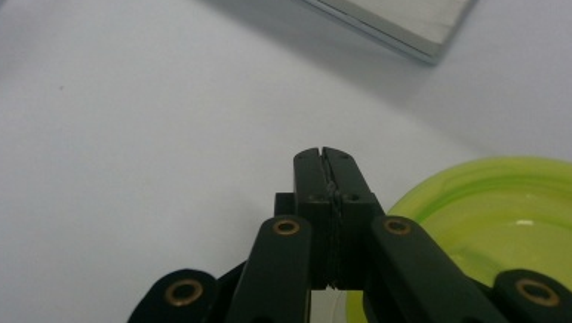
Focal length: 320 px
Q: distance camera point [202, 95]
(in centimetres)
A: approximately 18.7 cm
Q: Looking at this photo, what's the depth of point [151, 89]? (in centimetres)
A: approximately 19.0 cm
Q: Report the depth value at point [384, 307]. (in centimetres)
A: approximately 6.4 cm
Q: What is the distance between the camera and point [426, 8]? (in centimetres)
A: approximately 19.2 cm
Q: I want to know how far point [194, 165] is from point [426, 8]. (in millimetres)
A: approximately 165 mm
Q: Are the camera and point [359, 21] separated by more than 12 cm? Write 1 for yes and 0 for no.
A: 1
